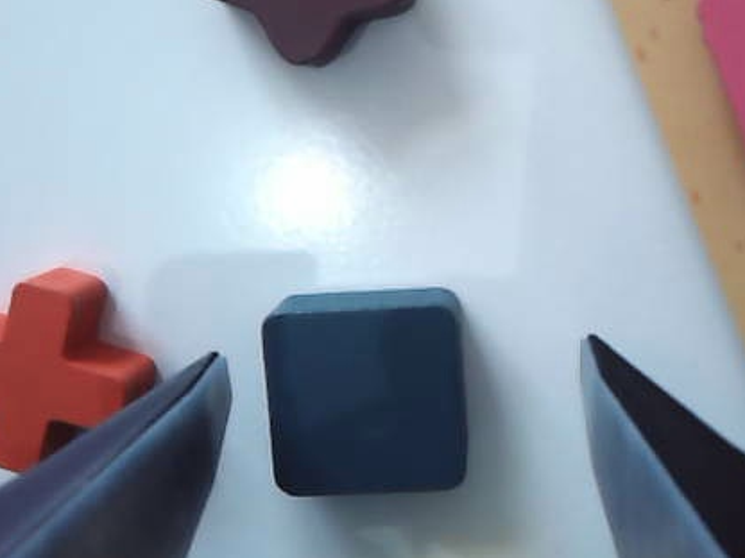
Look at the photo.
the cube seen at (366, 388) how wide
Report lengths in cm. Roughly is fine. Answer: About 3 centimeters, judging by the image.
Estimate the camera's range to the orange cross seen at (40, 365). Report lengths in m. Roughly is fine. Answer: About 0.14 meters.
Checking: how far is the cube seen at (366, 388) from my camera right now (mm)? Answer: Its depth is about 134 millimeters.
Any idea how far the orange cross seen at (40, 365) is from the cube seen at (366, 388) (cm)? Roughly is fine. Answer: They're about 5 centimeters apart.
